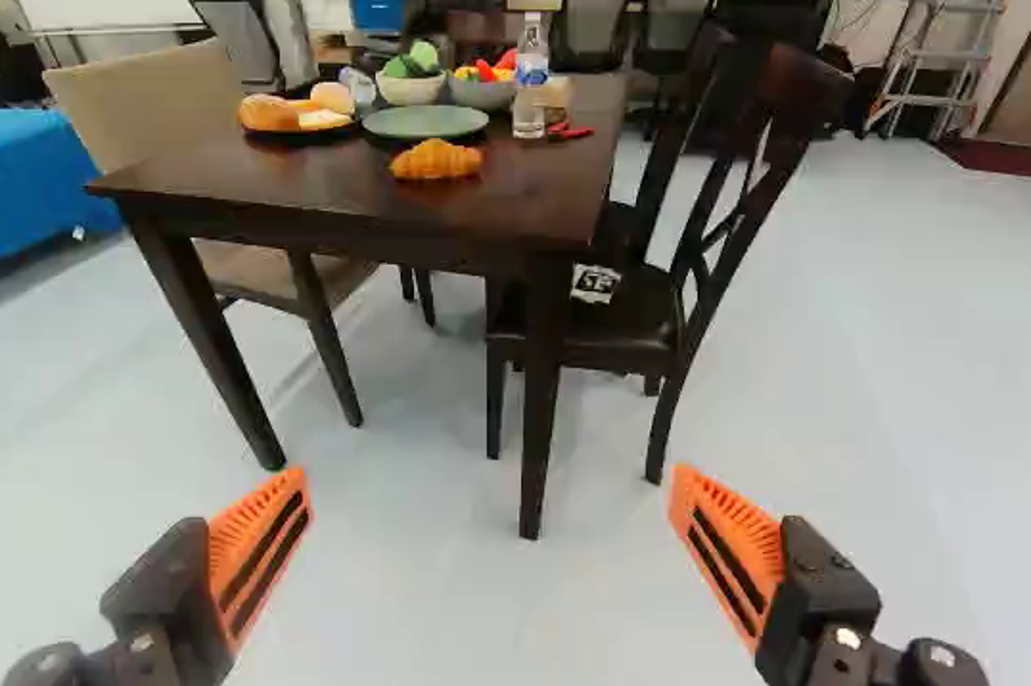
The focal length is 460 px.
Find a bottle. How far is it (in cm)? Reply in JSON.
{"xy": [533, 46], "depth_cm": 77.5}
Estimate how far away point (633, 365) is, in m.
0.93
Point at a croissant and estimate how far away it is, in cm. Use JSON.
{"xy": [435, 158], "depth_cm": 68.1}
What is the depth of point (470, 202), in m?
0.63
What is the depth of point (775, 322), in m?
1.63
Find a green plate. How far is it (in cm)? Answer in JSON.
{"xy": [409, 123], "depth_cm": 91.0}
